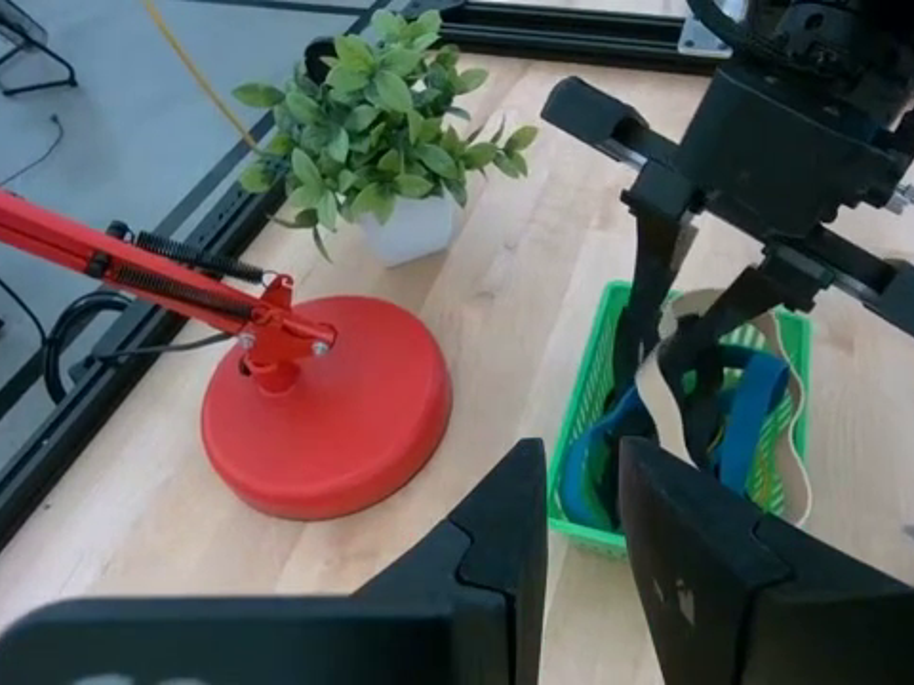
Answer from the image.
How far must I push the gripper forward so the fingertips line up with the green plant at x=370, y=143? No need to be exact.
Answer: 0.26 metres
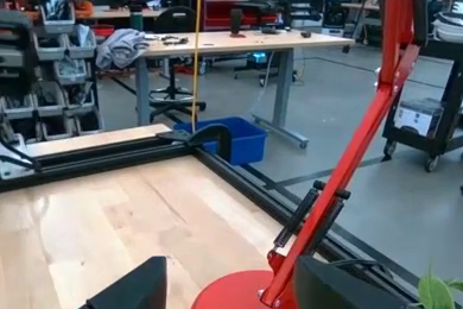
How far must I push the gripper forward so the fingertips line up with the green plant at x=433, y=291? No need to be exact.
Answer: 0.07 metres
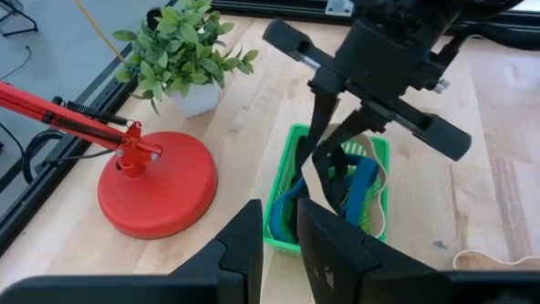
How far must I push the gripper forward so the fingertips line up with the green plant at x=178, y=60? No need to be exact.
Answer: 0.27 metres
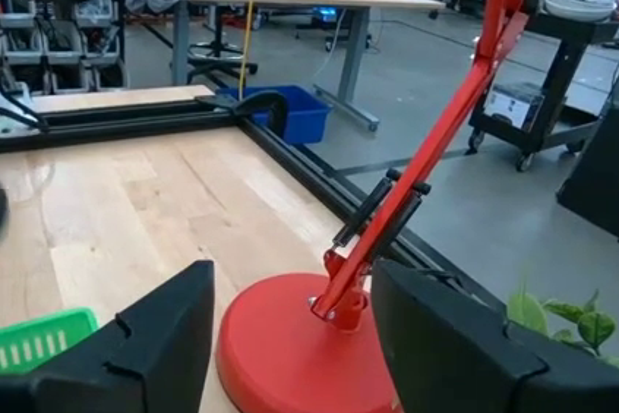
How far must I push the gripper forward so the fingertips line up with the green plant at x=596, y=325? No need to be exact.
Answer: 0.08 metres
